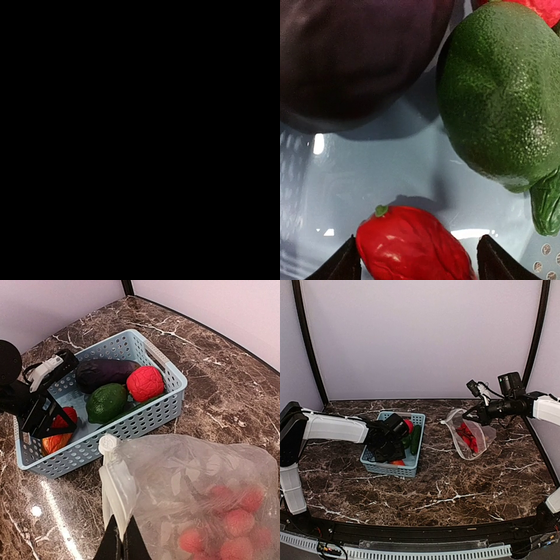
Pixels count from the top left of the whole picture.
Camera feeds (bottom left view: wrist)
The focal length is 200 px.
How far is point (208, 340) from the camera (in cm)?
44.6
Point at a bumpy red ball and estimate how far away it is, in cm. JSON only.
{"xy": [145, 383], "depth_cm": 34.2}
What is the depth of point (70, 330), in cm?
64.6
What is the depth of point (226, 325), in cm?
43.6
